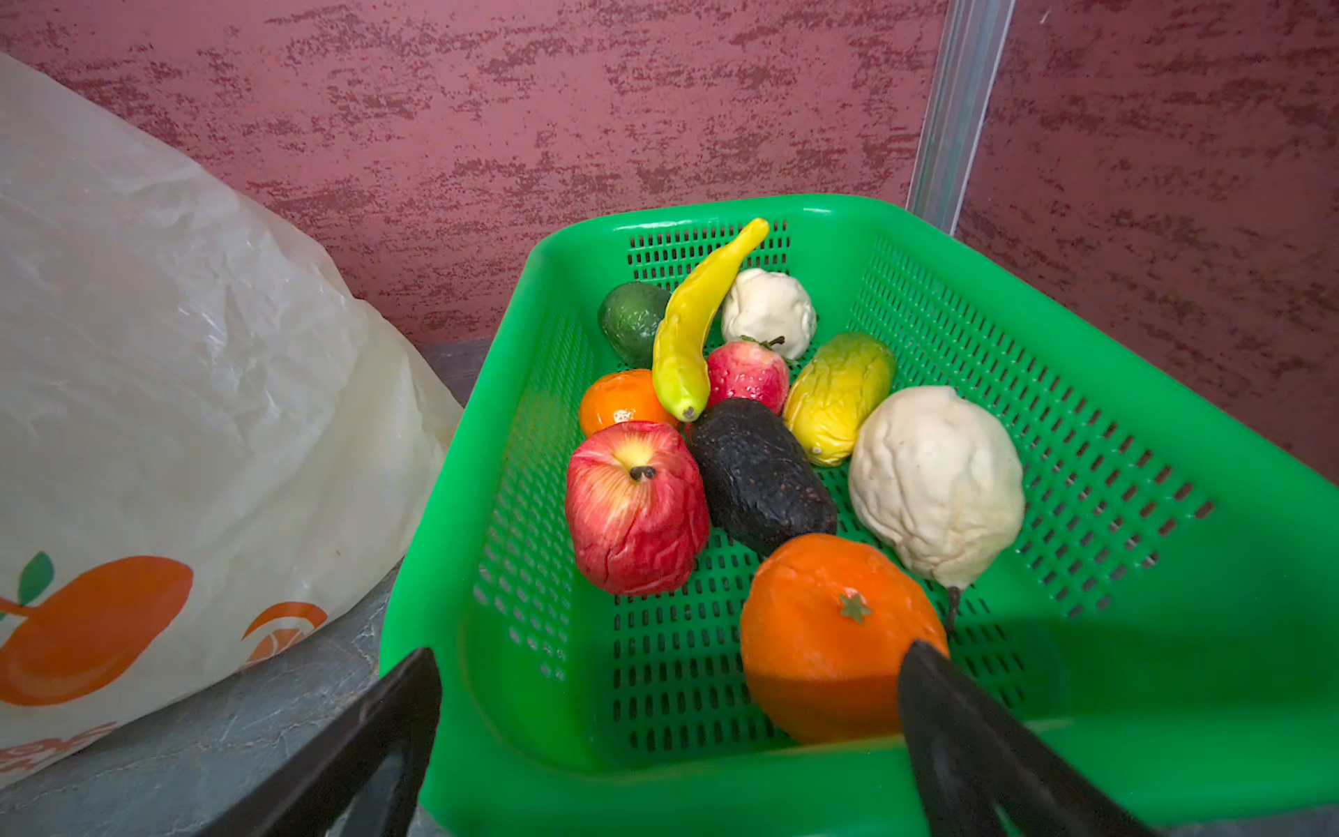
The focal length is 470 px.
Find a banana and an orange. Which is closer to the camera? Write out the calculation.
Banana: pixel (697, 319), depth ≈ 30.7 cm
Orange: pixel (833, 637), depth ≈ 15.2 cm
Depths: 15.2 < 30.7
Answer: orange
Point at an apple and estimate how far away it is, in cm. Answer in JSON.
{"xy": [635, 508], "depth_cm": 18.5}
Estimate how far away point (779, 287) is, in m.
0.322
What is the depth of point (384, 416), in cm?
23.5
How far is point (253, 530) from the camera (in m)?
0.174
